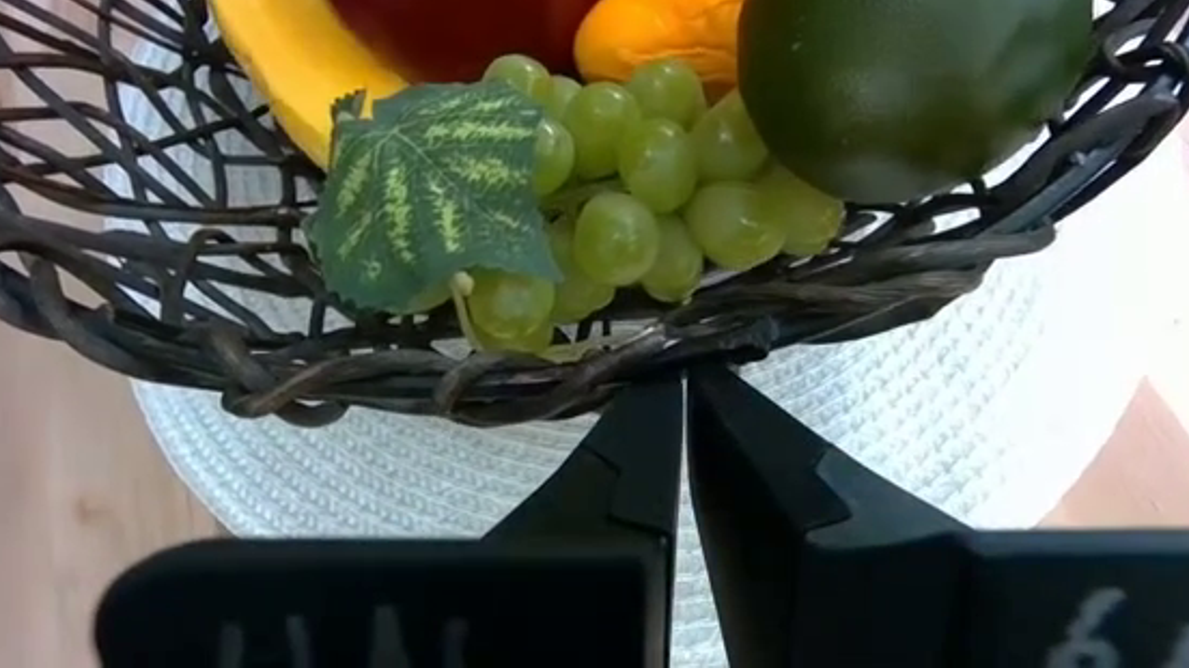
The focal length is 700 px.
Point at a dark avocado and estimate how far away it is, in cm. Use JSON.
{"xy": [912, 31], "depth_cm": 12.1}
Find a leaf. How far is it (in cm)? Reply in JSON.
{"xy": [442, 192], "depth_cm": 13.3}
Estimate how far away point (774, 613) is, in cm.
6.3
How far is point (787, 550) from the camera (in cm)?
5.9
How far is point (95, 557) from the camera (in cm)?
19.3
